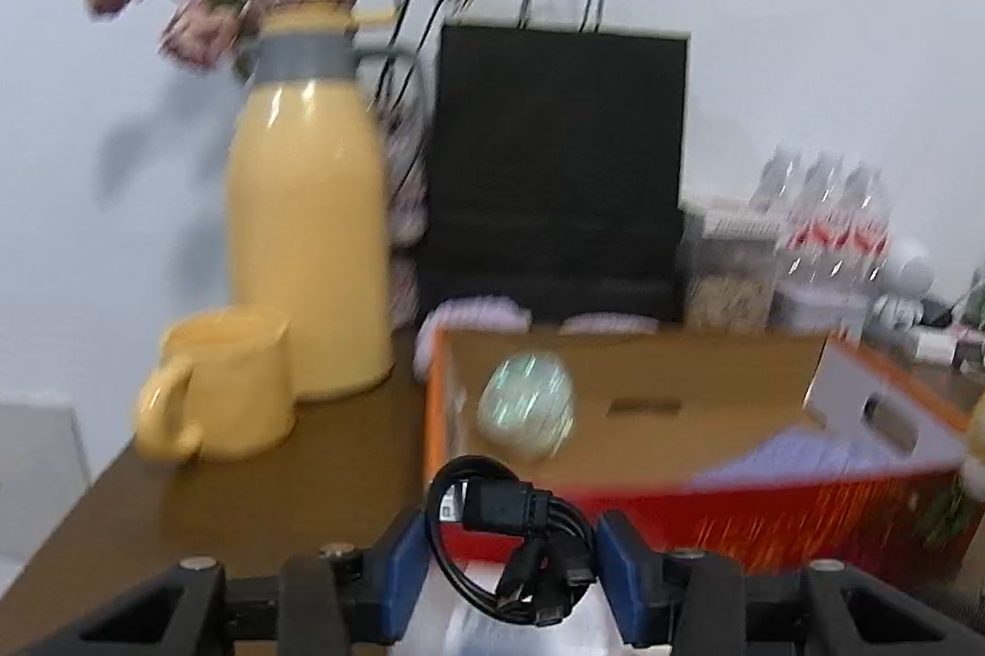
Query: Between the iridescent ball and the yellow mug, which is tinier in actual size?
A) the yellow mug B) the iridescent ball
Result: B
Query: Look at the yellow jug. Is the red cardboard box at (728, 512) farther from the camera than that, or closer?
A) closer B) farther
Result: A
Query: Getting the black paper bag at (556, 164) to the red cardboard box at (728, 512) means moving it which way on screen, right or left?
A) left B) right
Result: B
Query: Select right or left: which side of the yellow mug is the iridescent ball on in the image?
A) right B) left
Result: A
Query: With respect to the iridescent ball, where is the black paper bag at (556, 164) in depth from the camera: farther or closer?
A) closer B) farther
Result: B
Query: In image coordinates, is the yellow jug located right or left of the red cardboard box at (728, 512)?
A) left B) right
Result: A
